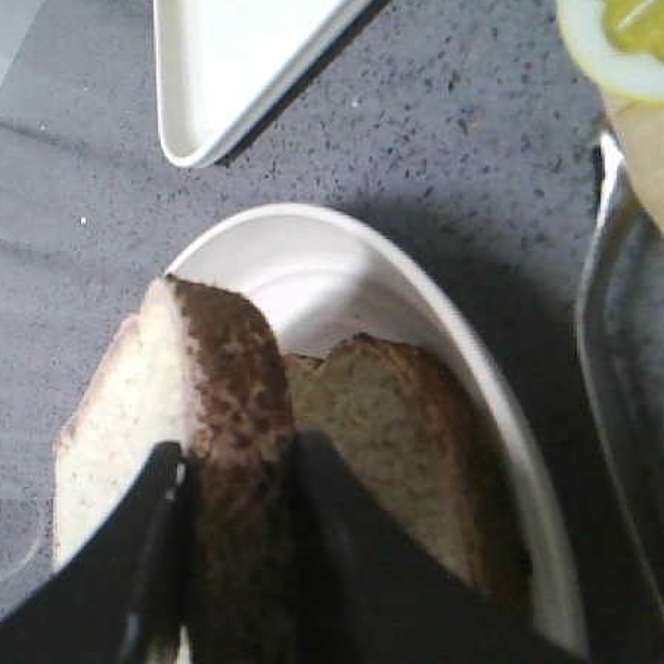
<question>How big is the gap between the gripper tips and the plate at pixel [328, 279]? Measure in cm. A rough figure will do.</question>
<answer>9 cm</answer>
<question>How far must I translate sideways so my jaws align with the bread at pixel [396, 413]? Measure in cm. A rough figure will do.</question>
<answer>right: 3 cm</answer>
